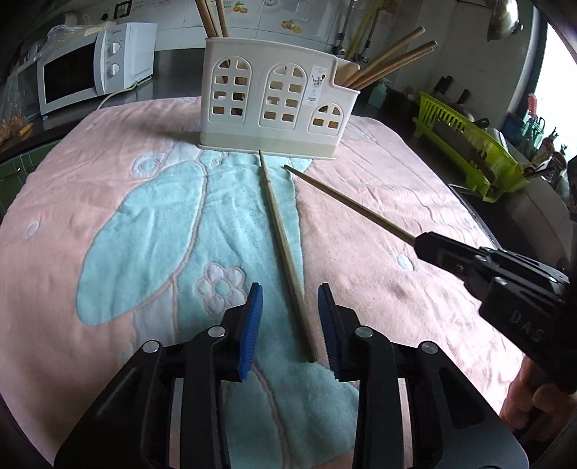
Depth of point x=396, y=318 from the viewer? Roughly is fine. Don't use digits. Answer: Sixteen centimetres
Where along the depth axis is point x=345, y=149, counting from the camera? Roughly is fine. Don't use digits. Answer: Thirty-four centimetres
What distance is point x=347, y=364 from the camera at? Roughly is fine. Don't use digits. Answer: Seven centimetres
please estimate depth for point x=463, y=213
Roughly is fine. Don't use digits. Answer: Thirty-two centimetres
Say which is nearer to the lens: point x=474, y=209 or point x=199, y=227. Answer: Point x=199, y=227
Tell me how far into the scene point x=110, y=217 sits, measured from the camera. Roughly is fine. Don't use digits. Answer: Fifteen centimetres
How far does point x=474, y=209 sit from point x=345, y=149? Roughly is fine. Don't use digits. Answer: Thirty-seven centimetres
